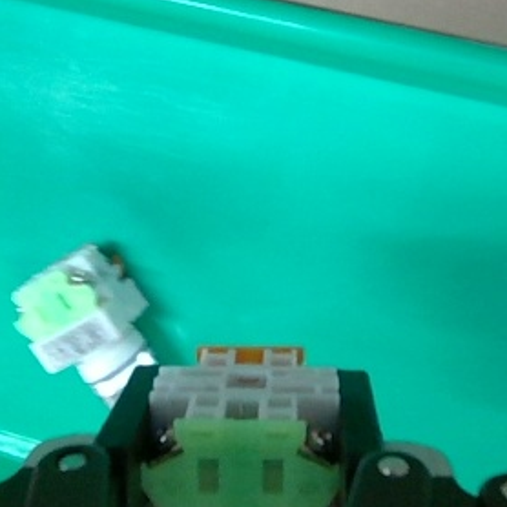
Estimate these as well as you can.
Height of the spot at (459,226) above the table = 0.0 cm
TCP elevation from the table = 11.7 cm
